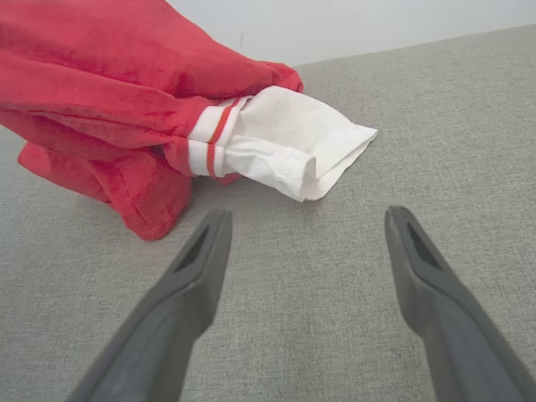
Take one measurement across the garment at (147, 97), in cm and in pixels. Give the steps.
Real size: about 12.7 cm
Opposite edges: (89, 196), (193, 23)
Size in pixels = sqrt((193 - 89)^2 + (196 - 23)^2) = 202 px
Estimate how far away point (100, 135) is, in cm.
19.0
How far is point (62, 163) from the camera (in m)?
0.23
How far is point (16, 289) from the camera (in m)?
0.24
